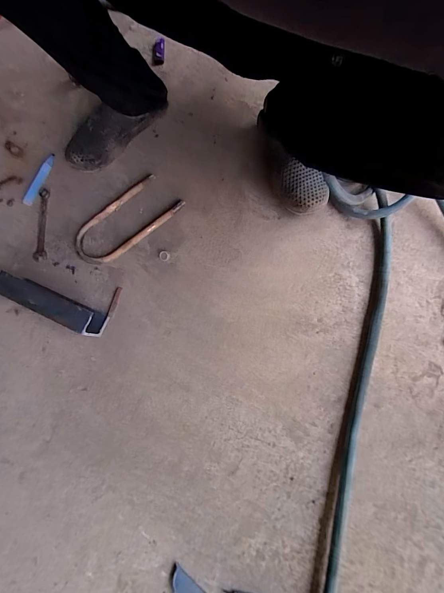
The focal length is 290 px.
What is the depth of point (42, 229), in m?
0.612
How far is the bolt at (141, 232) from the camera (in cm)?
59.5
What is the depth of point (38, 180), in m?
0.628
